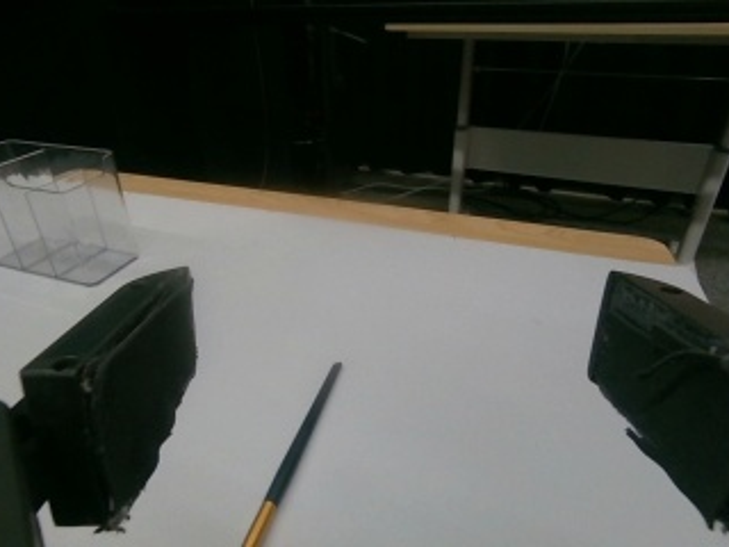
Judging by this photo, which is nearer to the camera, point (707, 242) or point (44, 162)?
point (44, 162)

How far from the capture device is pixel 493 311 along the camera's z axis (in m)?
0.375

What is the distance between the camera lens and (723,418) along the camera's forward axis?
0.223ft

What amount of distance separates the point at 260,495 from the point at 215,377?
0.310 ft

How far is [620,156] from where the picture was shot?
155.3cm

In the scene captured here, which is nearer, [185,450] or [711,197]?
[185,450]

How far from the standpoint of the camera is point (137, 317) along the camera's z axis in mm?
74

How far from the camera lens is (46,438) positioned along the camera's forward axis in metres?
0.062

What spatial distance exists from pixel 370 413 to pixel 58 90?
1160mm

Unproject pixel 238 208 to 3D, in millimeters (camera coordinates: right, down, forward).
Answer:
(-141, -72, 547)

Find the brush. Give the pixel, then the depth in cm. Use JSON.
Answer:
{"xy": [299, 450], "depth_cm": 26.1}

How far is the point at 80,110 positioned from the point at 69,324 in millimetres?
996

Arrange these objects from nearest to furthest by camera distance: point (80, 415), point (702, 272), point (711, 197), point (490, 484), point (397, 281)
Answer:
point (80, 415)
point (490, 484)
point (397, 281)
point (711, 197)
point (702, 272)

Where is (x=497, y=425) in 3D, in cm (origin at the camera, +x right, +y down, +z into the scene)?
(7.4, 8.5, 28.1)

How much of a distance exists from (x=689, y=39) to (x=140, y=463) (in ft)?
4.038

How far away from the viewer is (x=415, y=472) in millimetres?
254

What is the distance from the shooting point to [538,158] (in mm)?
1660

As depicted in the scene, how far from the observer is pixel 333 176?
1978mm
